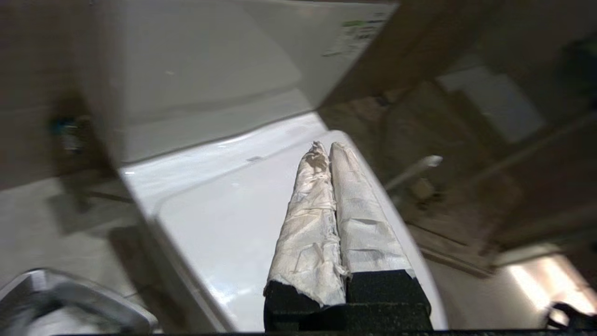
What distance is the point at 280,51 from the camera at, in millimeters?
About 399 millimeters
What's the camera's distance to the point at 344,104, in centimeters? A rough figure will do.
About 137 centimeters
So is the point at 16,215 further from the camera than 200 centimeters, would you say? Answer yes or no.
No
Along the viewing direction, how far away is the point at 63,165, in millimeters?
About 767 millimeters
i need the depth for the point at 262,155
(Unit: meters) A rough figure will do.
About 0.56 meters
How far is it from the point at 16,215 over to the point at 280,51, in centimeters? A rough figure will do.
About 81 centimeters
